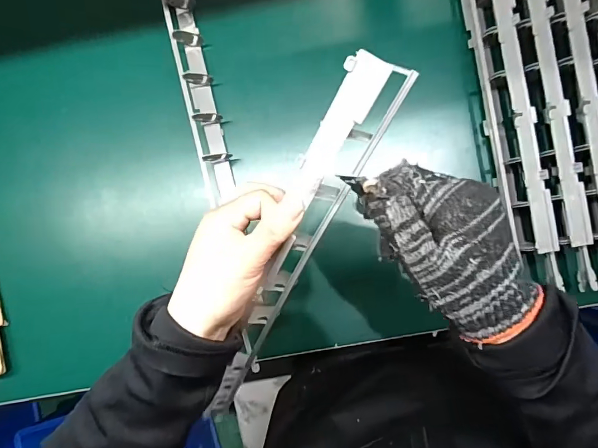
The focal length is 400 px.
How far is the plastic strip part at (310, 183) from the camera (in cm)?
27.5
